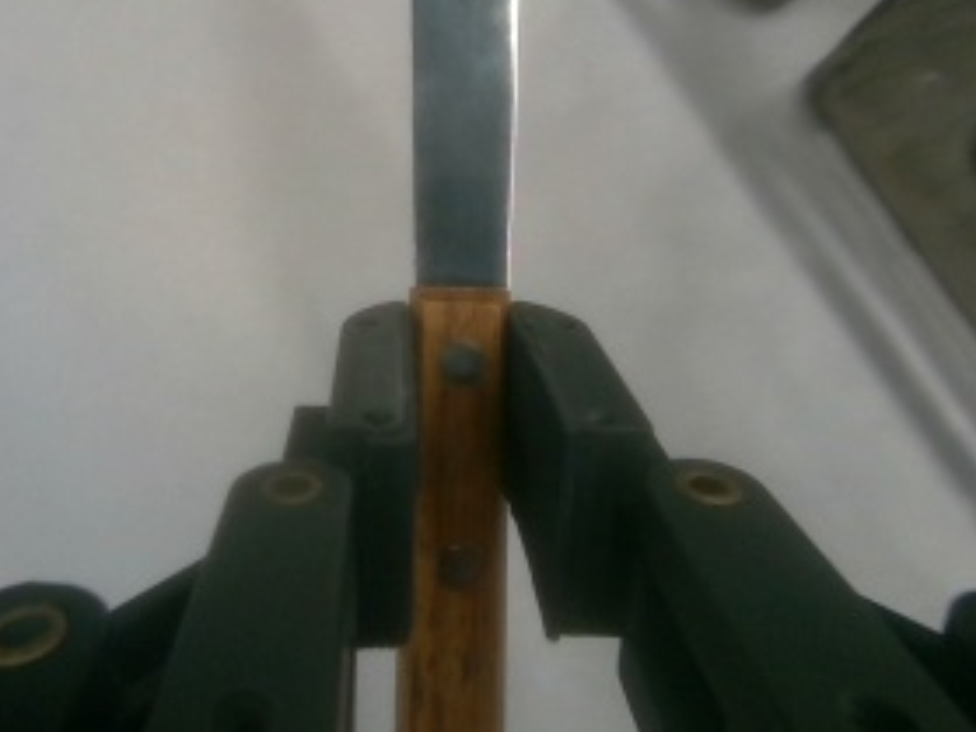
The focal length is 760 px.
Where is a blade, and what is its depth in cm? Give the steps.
Pixel: (456, 106)
Opposite edges: (414, 89), (515, 89)
Span in the image = 515 − 414 = 101 px
Actual span ≈ 1.1 cm
Distance from the camera = focal length × actual span / span in the image = 760 × 1.1 / 101 = 8.3 cm
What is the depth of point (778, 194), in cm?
18.2
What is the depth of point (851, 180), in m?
0.183
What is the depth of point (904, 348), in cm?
17.4
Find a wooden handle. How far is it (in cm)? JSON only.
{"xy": [449, 667], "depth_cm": 8.7}
